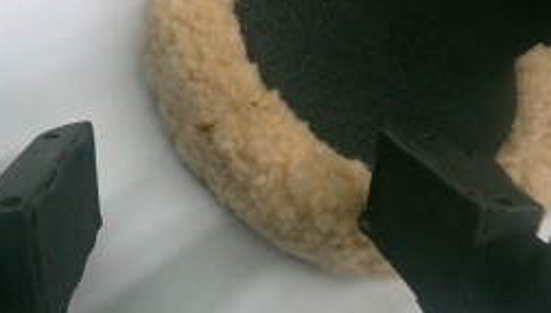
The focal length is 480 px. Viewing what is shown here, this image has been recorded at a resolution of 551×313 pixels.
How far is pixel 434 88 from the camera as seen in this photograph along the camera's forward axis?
0.470ft

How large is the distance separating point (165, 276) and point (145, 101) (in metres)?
0.048

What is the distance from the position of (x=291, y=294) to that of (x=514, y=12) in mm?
120

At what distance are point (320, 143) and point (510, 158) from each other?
5.7 centimetres

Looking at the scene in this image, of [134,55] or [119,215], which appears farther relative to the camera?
[134,55]

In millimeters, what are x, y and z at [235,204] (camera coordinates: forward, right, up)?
(118, -10, -12)

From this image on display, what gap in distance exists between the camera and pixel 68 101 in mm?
119

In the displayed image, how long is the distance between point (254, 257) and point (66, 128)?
2.31 inches

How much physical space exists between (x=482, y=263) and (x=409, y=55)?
3.27 inches

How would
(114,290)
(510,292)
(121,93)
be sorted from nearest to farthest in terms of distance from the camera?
(510,292) < (114,290) < (121,93)

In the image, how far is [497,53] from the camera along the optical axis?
0.525 ft

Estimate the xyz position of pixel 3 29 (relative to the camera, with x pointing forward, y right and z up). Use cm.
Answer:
(11.9, -7.3, 3.4)

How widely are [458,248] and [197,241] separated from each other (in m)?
0.064

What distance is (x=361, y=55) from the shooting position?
137 mm

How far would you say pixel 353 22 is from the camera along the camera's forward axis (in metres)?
0.140

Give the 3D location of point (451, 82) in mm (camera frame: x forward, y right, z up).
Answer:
(148, 50, 21)

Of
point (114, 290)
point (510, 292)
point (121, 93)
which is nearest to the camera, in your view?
point (510, 292)

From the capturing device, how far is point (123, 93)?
0.127 metres

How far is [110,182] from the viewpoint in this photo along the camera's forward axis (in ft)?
0.379

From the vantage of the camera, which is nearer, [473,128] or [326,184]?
[326,184]

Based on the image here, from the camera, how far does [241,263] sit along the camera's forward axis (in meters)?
0.123

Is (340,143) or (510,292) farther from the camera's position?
(340,143)

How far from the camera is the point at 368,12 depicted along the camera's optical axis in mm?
145
